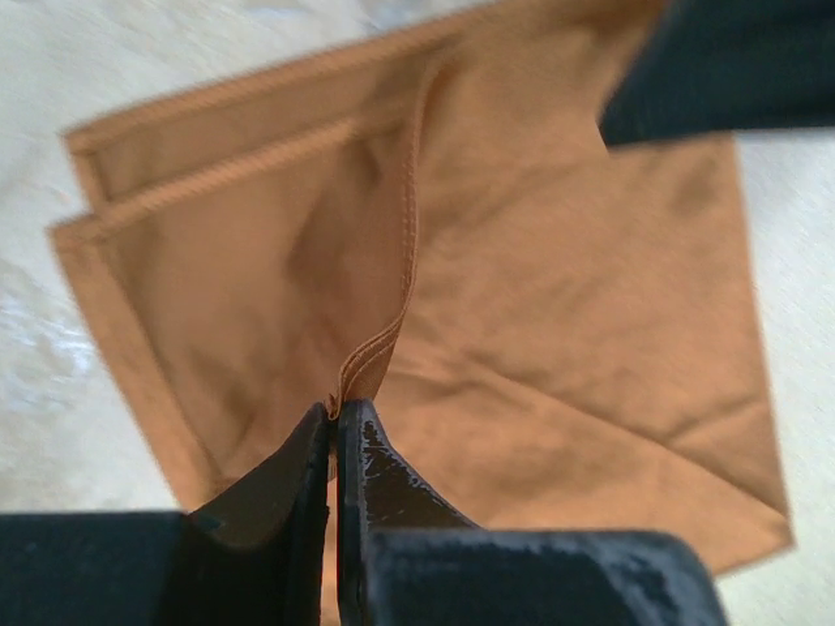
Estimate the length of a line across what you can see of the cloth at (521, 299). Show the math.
True size ≈ 25.8 cm
Edges: (107, 361), (747, 266)
Size in pixels = sqrt((747 - 107)^2 + (361 - 266)^2) = 647 px
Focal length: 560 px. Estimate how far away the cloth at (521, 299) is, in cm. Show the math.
Depth = focal length * true size / size in pixels = 560 * 25.8 / 647 = 22.3 cm
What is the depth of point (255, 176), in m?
0.205
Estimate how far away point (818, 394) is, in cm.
24.2
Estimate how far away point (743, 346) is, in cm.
23.0
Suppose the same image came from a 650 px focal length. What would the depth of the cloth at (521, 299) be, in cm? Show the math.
Depth = focal length * true size / size in pixels = 650 * 25.8 / 647 = 25.9 cm
